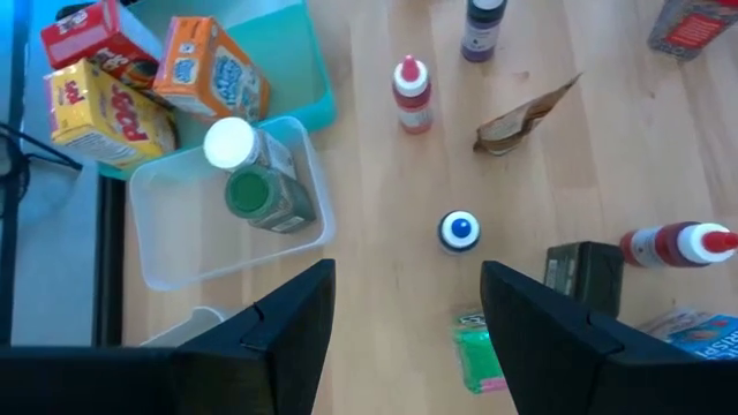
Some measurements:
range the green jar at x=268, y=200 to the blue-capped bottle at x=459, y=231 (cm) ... 15.2
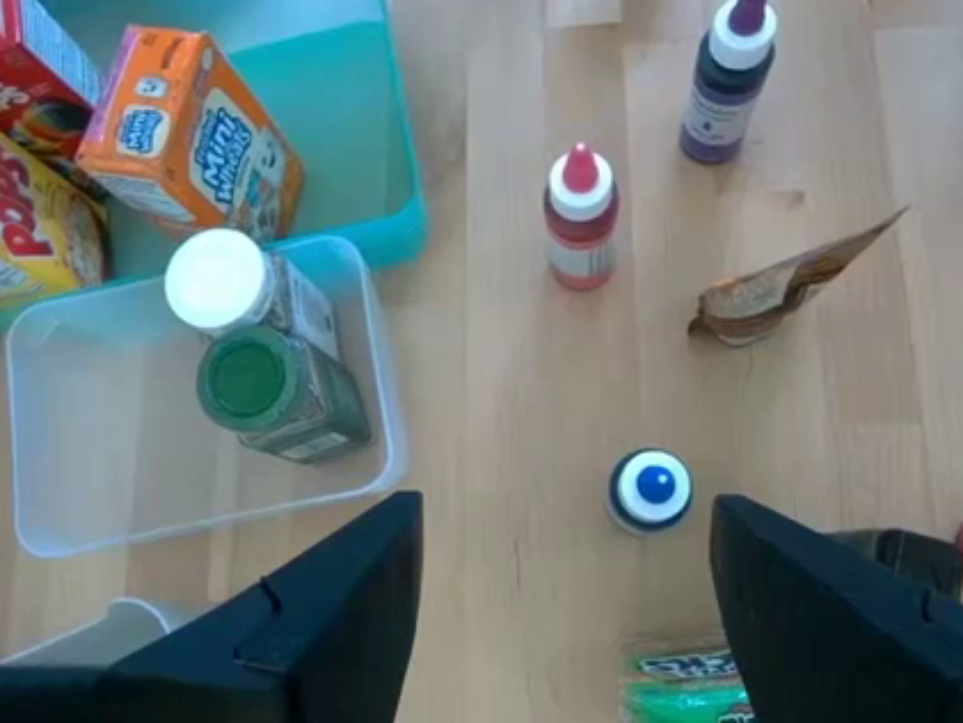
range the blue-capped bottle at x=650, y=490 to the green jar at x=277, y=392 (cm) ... 15.4
